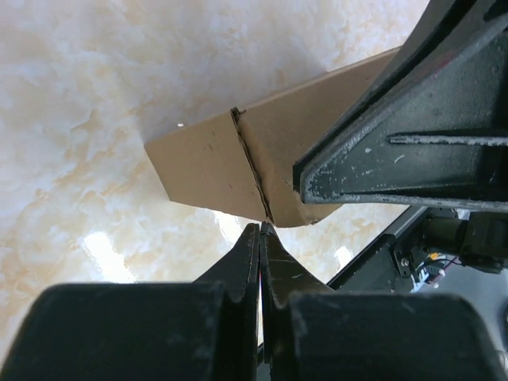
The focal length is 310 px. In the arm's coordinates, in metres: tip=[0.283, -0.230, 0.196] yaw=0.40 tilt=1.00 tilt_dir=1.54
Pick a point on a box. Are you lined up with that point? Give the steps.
Box: pixel (228, 163)
Spot straight below the gripper: (161, 210)
Gap right in the image ≈ -0.004 m
Gap up in the image ≈ 0.034 m
Image right, in the arm's axes = (cos(yaw), sin(yaw)) = (cos(0.40), sin(0.40)) = (0.921, 0.389)
Image up, in the arm's axes = (-sin(yaw), cos(yaw)) = (-0.389, 0.921)
Move = gap right * image right + gap up * image up = -0.004 * (0.921, 0.389) + 0.034 * (-0.389, 0.921) = (-0.017, 0.030) m
Target = tip + move = (0.283, -0.230) + (-0.017, 0.030) = (0.266, -0.200) m
Distance to move = sqrt((-0.017)^2 + 0.030^2) = 0.034 m
Lined up (within 0.02 m)? 0.034 >= 0.02, so no
